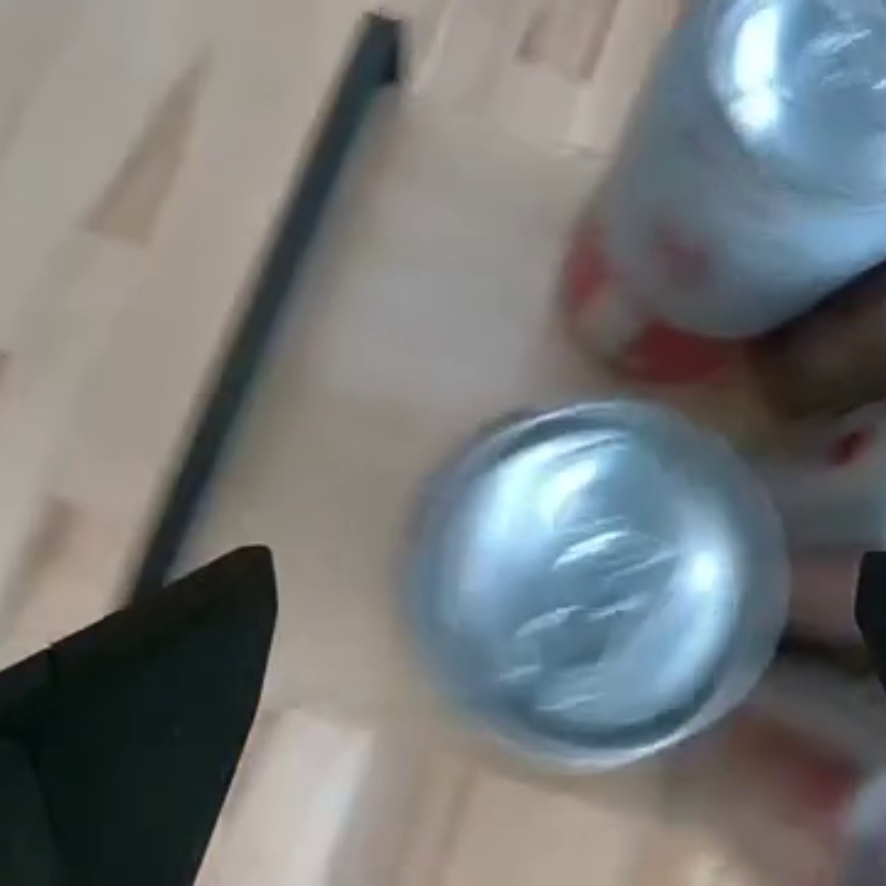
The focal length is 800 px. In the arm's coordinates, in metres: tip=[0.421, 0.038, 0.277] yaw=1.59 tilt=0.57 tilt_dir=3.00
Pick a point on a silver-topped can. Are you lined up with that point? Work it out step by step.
Silver-topped can: pixel (599, 567)
Spot straight below the gripper: (569, 581)
Offset right in the image ≈ 0.005 m
Offset up in the image ≈ 0.003 m
Image right, in the arm's axes = (cos(yaw), sin(yaw)) = (cos(1.59), sin(1.59)) = (-0.019, 1.000)
Image up, in the arm's axes = (-sin(yaw), cos(yaw)) = (-1.000, -0.019)
Move = offset right × image right + offset up × image up = 0.005 × (-0.019, 1.000) + 0.003 × (-1.000, -0.019) = (-0.003, 0.005) m
New position = tip + move = (0.421, 0.038) + (-0.003, 0.005) = (0.418, 0.043) m
Length of the move = √((-0.003)² + 0.005²) = 0.006 m
Lined up (within 0.02 m)? 0.006 < 0.02, so yes
